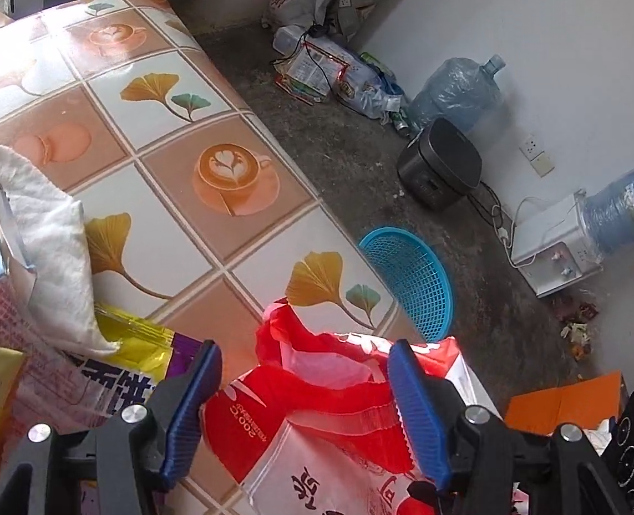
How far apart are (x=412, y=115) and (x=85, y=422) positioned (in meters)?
1.364

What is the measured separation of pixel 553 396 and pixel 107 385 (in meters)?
1.148

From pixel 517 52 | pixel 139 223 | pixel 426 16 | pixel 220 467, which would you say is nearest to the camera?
pixel 220 467

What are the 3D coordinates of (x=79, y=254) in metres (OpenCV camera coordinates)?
(-0.127, -0.002, 0.152)

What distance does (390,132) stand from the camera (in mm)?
1216

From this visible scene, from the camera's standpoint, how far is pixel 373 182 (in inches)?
41.24

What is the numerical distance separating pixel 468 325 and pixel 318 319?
0.952m

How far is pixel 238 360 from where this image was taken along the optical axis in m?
0.184

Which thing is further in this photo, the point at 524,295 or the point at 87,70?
the point at 524,295

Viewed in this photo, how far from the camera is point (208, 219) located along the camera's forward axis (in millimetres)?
210

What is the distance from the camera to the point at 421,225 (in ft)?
3.534

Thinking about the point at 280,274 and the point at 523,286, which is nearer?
the point at 280,274

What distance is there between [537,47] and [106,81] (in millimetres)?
1420

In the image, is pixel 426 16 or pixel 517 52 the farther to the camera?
pixel 426 16

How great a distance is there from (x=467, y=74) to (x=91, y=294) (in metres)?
1.271

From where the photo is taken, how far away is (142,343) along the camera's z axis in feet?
0.531

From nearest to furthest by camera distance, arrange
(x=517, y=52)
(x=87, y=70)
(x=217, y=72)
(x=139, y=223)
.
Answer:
(x=139, y=223) → (x=87, y=70) → (x=217, y=72) → (x=517, y=52)

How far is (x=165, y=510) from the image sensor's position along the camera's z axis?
12.9cm

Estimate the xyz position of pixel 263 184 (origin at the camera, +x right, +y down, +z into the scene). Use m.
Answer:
(-0.038, -0.052, 0.239)

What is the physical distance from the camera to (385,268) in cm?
77.4

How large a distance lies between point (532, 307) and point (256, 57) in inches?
58.42

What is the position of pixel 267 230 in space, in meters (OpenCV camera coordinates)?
(-0.033, -0.018, 0.226)

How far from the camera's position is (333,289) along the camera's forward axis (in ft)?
0.755
